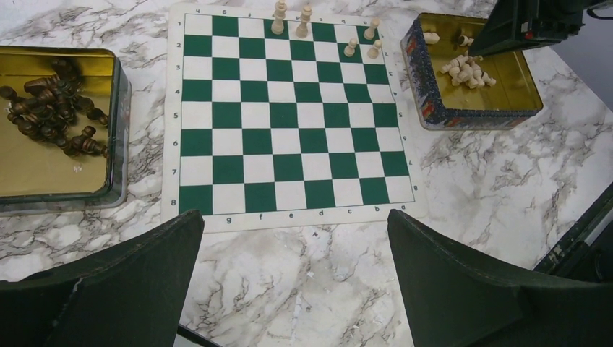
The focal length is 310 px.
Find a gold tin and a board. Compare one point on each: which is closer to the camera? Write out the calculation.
Gold tin: at (52, 182), depth ≈ 33.7 cm
Board: at (290, 155), depth ≈ 40.5 cm
Depths: 33.7 < 40.5
Closer: gold tin
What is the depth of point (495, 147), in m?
0.481
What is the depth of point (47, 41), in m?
0.392
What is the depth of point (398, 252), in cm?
13.2
